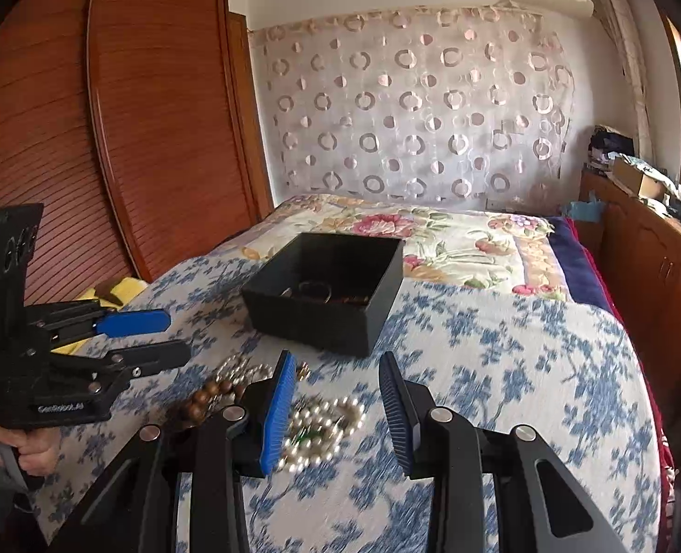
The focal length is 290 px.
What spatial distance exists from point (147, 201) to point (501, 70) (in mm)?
2095

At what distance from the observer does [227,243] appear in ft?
3.500

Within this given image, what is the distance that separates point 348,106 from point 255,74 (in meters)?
0.867

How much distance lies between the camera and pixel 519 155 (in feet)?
5.043

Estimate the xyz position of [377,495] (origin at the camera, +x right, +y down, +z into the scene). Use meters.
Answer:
(0.024, 0.136, 0.139)

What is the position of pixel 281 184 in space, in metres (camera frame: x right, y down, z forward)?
(-0.504, -0.790, 2.331)

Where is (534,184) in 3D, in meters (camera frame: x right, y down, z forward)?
(1.346, -0.657, 1.578)

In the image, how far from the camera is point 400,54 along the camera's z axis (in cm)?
147.2

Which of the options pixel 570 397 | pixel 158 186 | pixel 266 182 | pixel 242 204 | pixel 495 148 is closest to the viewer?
pixel 570 397

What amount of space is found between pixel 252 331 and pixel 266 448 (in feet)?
0.769

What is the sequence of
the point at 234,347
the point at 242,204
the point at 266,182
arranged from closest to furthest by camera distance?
the point at 234,347
the point at 242,204
the point at 266,182

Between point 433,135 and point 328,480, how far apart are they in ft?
6.670

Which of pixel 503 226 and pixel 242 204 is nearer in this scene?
pixel 503 226

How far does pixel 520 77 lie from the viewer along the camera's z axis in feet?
4.077

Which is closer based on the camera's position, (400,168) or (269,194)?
(400,168)

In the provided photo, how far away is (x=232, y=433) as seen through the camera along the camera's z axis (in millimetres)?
67

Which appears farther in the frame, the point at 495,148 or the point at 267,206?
the point at 267,206

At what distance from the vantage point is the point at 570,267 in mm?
786

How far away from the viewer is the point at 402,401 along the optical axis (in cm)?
8.3

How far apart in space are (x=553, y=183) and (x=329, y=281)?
6.623 ft

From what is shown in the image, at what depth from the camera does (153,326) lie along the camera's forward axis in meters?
0.179

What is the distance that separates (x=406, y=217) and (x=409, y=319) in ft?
3.393

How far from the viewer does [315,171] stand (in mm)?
2175
